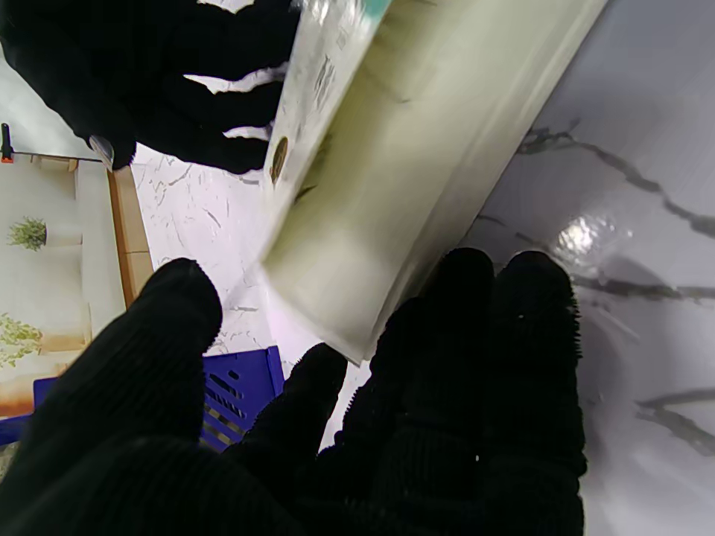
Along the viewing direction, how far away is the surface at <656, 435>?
92 mm
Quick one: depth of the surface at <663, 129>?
91 mm
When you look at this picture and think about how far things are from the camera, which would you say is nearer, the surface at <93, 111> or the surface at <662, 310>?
The surface at <662, 310>
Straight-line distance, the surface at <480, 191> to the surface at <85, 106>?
171 mm
